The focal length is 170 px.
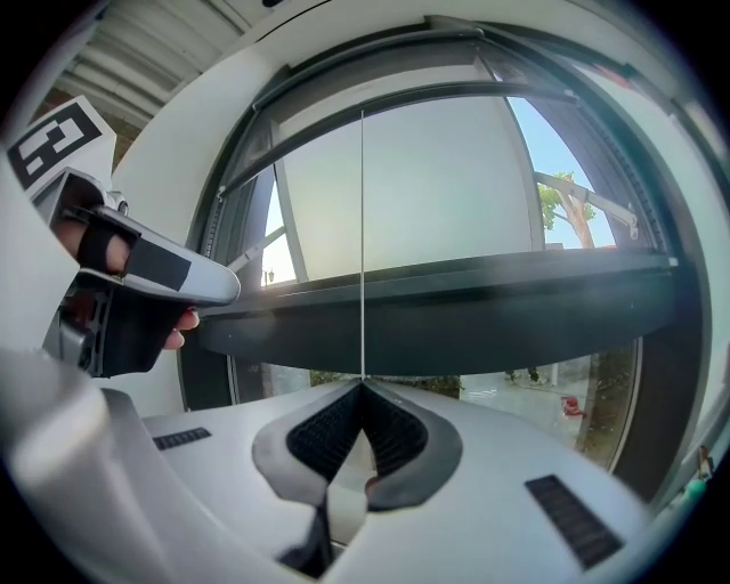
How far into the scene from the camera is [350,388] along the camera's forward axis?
3.80 inches

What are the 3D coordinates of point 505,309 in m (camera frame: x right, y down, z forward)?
(0.115, 0.013, 0.118)

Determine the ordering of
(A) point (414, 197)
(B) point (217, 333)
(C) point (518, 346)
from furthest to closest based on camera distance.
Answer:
(A) point (414, 197)
(B) point (217, 333)
(C) point (518, 346)

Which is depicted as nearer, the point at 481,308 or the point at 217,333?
the point at 481,308

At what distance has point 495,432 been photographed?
0.135ft

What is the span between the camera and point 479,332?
0.416ft

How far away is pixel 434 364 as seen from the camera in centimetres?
13.9

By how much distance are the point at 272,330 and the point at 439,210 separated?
49.1 cm

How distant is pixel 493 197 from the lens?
37.8 centimetres

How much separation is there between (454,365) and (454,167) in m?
0.52

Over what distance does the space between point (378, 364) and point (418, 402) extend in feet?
0.28

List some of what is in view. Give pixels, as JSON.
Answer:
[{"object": "bar", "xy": [378, 105]}, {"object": "cord", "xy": [362, 251]}]

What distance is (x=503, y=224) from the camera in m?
0.39

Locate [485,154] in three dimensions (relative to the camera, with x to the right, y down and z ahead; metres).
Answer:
(0.339, -0.394, 0.349)

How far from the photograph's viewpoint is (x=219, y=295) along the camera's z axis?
9.0 centimetres

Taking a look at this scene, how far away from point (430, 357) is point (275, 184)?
2.311 ft

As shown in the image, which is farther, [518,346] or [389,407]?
[518,346]

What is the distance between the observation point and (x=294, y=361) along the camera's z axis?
0.627ft
